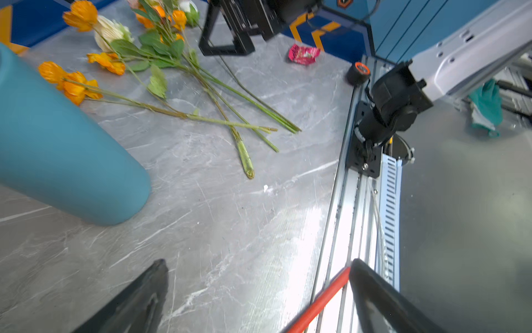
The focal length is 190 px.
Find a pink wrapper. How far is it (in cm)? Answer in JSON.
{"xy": [302, 54], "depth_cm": 51.8}
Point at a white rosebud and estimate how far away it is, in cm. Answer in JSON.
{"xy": [113, 31], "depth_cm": 40.8}
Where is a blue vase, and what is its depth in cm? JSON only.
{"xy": [63, 162], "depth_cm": 16.4}
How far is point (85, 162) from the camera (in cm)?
18.1
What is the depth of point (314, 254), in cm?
30.7
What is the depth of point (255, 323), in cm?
25.6
